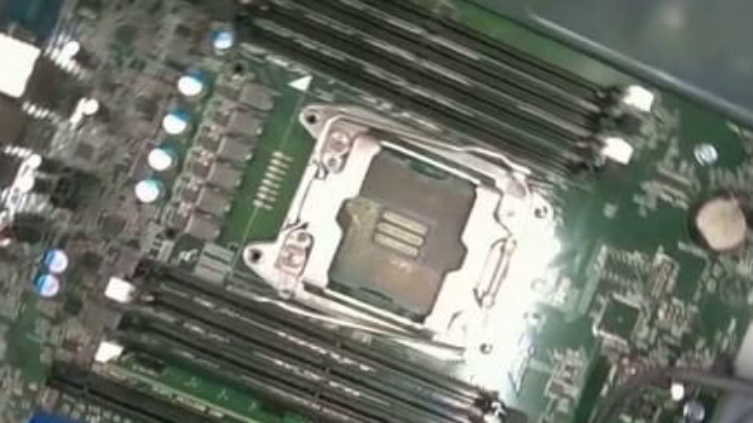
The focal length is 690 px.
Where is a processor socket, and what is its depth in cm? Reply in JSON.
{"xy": [406, 227], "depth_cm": 25.7}
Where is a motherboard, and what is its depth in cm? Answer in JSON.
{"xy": [306, 193], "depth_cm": 25.4}
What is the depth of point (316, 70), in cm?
25.6
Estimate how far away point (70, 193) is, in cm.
24.4
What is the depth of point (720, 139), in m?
0.27
